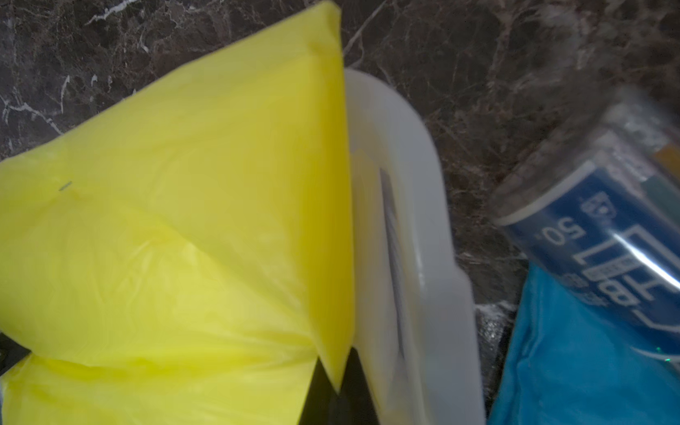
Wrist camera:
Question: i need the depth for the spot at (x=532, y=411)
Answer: Looks like 6.4in.

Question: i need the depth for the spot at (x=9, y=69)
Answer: Looks like 12.4in.

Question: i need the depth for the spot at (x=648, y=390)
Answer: Looks like 5.6in.

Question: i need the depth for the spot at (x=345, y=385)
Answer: Looks like 3.0in.

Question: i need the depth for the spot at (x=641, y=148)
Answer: Looks like 3.7in.

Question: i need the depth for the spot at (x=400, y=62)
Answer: Looks like 6.7in.

